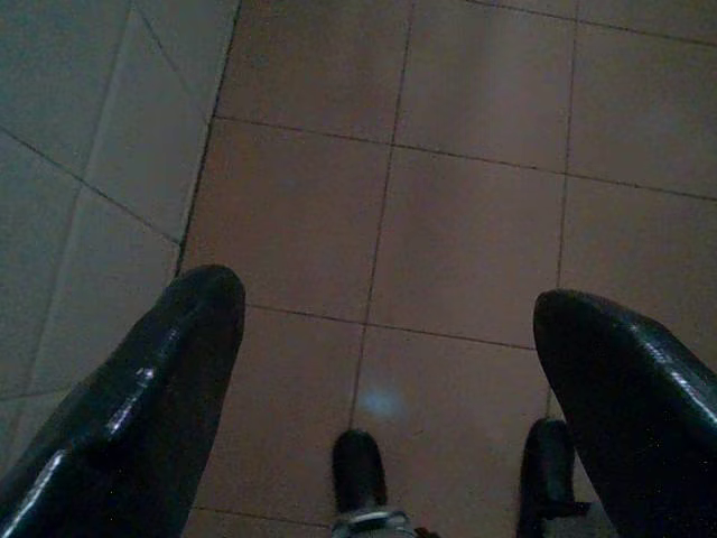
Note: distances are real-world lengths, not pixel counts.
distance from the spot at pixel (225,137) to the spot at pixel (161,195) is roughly seven inches
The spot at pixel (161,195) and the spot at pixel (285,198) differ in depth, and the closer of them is the spot at pixel (161,195).
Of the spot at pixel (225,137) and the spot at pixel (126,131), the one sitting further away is the spot at pixel (225,137).
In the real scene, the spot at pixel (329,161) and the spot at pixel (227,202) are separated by seven inches, point to point.
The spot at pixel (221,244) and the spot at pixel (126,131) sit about nine inches from each other.
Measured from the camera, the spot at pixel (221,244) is twenty-seven inches away.
